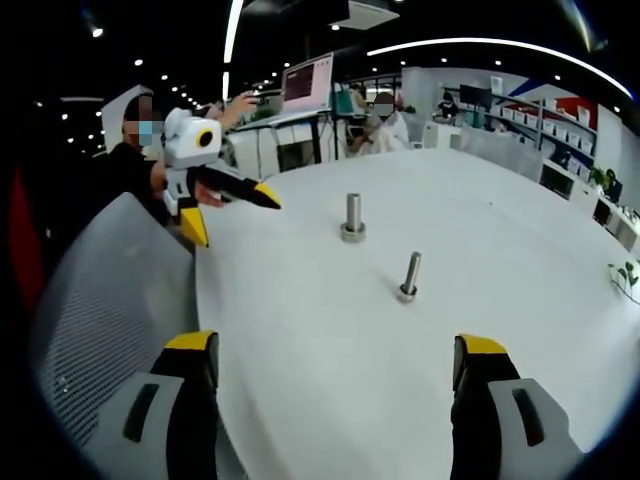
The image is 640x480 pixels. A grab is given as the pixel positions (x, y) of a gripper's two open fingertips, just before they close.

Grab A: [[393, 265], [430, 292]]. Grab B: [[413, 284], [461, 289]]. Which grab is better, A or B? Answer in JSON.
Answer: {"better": "A", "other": "finger_hits_object"}

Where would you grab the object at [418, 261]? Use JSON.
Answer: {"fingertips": [[386, 274], [435, 283]]}

